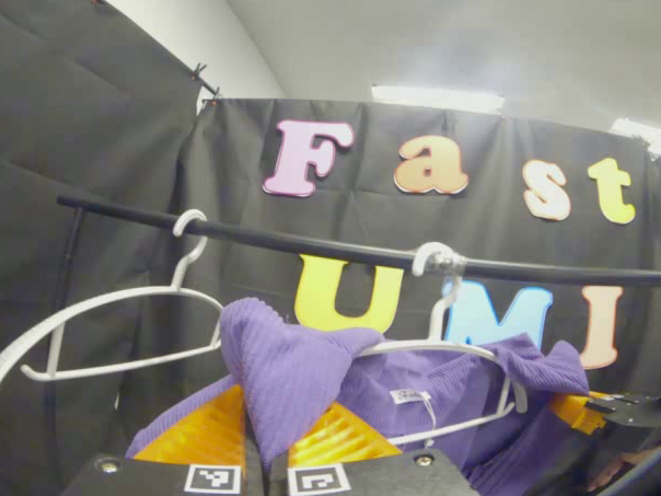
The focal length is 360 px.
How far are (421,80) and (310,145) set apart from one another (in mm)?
2055

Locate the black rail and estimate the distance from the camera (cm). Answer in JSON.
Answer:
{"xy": [323, 244], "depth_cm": 34.4}

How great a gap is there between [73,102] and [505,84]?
9.834 feet

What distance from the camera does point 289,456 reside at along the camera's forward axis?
84 mm

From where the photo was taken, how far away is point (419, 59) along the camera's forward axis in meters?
2.354

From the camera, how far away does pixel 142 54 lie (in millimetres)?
983

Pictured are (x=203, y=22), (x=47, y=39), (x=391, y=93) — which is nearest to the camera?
(x=47, y=39)

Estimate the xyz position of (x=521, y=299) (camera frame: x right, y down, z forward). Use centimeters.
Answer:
(56.4, 18.6, 90.4)

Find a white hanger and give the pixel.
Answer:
[444, 346]

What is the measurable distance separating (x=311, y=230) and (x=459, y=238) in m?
0.473

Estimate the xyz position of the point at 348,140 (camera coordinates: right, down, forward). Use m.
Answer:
(0.075, -0.428, 1.193)

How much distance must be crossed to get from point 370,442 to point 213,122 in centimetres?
142.4

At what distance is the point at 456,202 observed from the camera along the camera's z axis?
108.2cm

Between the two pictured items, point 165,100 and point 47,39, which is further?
point 165,100

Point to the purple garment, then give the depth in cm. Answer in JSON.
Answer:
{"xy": [288, 370], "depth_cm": 11.4}

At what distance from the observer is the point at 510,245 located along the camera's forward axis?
100.0cm

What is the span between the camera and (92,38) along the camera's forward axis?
75.4 cm

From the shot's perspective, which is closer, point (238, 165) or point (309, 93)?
point (238, 165)

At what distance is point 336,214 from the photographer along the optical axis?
1129 mm

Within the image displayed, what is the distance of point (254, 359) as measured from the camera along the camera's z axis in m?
0.117
